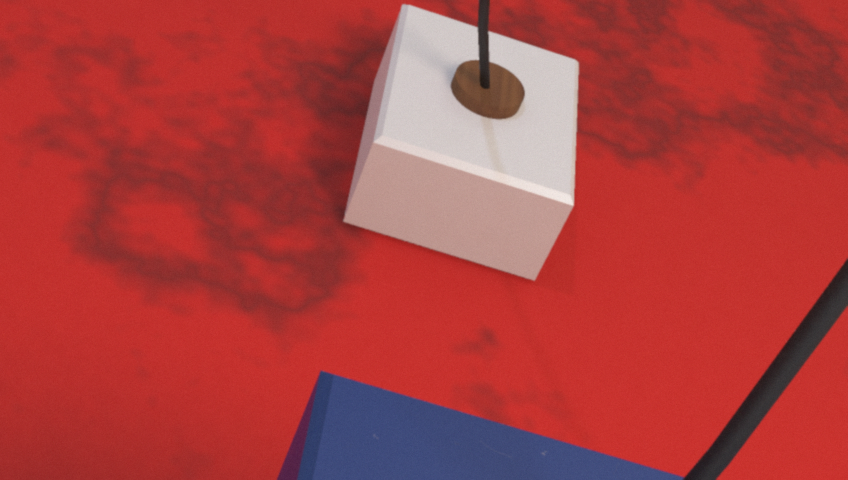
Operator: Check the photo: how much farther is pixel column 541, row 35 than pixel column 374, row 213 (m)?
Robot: 0.123
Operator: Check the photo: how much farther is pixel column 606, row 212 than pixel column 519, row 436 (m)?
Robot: 0.276
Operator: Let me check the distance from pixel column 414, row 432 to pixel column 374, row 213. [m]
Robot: 0.233
